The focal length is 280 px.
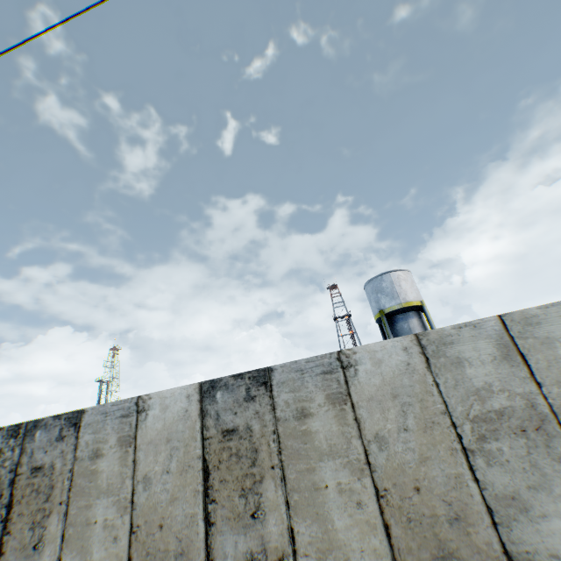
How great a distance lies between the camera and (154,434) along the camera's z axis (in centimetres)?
474

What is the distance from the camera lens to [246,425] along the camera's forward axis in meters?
4.43

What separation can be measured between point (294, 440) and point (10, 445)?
5512 millimetres

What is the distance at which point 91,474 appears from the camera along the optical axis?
15.5ft

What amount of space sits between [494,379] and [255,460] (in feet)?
11.8

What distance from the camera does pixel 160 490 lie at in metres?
4.35

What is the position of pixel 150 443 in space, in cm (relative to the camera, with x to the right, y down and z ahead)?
(-218, 273, 469)

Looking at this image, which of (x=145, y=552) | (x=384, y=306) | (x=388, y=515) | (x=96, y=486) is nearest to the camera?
(x=388, y=515)

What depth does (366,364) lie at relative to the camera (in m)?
4.36

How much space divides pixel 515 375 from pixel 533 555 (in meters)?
1.94

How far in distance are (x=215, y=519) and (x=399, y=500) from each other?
8.41 feet

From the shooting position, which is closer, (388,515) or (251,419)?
(388,515)

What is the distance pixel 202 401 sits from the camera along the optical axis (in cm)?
477

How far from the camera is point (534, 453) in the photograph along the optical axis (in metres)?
3.46

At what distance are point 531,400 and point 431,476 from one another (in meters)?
1.65

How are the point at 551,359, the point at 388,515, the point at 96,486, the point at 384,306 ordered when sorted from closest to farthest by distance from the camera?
the point at 388,515, the point at 551,359, the point at 96,486, the point at 384,306

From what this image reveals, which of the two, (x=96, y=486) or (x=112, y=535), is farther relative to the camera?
(x=96, y=486)

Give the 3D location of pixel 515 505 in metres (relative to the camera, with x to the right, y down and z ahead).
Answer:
(2.78, 2.66, 3.31)

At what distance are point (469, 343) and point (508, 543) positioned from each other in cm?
229

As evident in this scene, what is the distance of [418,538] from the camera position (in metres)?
3.40

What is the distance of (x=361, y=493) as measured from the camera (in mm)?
3721

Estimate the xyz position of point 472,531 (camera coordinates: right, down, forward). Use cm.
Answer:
(226, 297, 331)

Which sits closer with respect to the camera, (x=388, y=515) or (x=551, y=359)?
(x=388, y=515)
